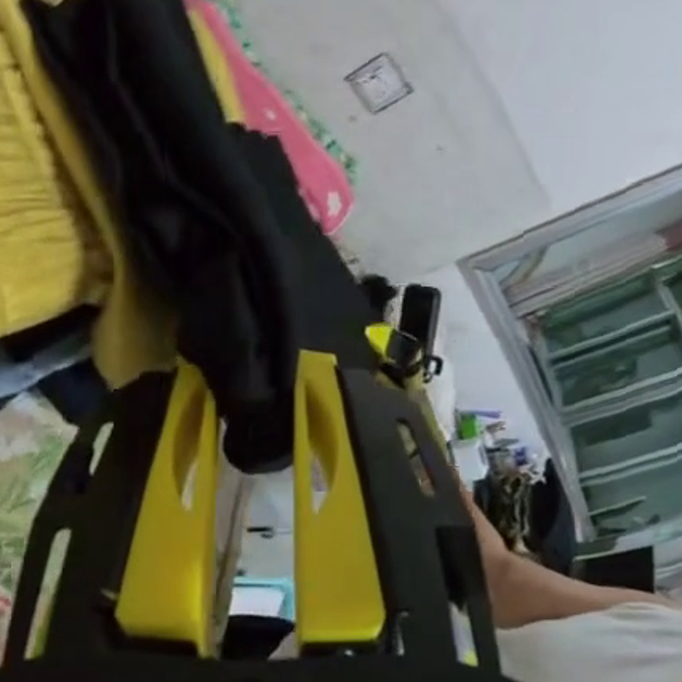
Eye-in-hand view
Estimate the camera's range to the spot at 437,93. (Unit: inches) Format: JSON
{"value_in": 32.8}

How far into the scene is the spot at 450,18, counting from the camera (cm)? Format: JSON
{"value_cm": 72.3}

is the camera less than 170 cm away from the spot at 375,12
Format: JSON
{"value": true}

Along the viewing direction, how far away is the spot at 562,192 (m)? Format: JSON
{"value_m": 0.949}

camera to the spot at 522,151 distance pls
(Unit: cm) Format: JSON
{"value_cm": 89.5}

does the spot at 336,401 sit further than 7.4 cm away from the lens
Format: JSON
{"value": true}

